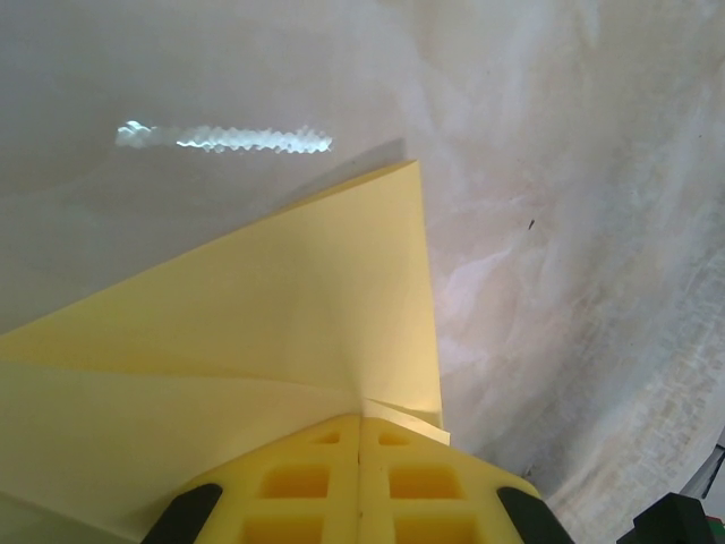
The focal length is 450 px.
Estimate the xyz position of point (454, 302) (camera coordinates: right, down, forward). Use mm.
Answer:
(22, 6, 99)

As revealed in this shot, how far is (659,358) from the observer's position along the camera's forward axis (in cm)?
22.4

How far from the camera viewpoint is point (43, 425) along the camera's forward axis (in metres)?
0.05

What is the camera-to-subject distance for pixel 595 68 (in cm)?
10.1

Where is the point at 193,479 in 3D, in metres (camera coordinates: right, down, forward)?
(-0.025, 0.032, 0.068)

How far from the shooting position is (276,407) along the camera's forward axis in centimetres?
7.6

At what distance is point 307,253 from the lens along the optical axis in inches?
2.72

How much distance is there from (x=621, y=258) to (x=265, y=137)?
0.14 meters

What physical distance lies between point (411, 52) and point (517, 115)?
0.03 metres

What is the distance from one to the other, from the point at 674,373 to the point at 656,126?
0.608ft

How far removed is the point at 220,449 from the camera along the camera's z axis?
7.2 cm

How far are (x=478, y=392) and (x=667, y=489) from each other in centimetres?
39.4

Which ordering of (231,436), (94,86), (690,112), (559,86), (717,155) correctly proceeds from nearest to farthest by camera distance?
(94,86), (231,436), (559,86), (690,112), (717,155)

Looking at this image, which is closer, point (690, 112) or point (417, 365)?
point (417, 365)

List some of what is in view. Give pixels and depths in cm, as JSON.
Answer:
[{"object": "yellow sheet", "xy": [283, 307], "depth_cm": 7.0}]

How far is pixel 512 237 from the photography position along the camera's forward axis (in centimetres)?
10.5

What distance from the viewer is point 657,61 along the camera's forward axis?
119mm

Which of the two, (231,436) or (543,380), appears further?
(543,380)
